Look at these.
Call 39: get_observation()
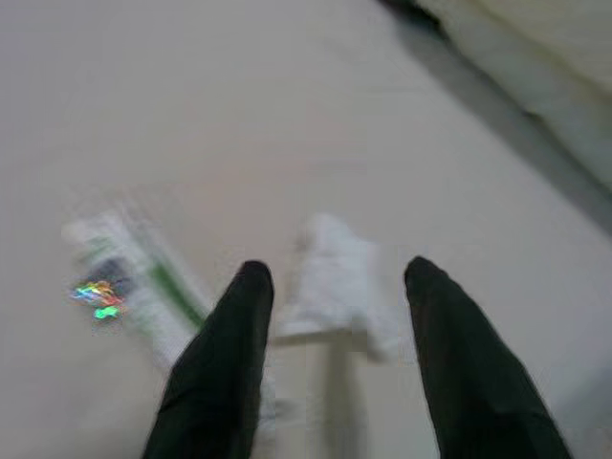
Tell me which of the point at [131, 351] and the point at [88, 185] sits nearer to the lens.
the point at [131, 351]

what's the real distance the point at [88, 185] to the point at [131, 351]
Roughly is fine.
4 inches

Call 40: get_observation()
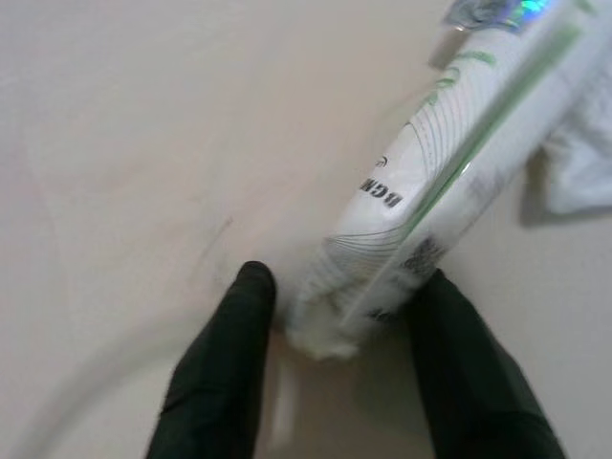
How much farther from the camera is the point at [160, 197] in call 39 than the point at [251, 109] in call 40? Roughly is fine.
3 inches

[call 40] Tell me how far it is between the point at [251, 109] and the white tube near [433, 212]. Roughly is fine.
3 inches

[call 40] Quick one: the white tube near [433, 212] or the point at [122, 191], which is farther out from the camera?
the point at [122, 191]

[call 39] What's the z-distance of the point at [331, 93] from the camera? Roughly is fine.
11 inches

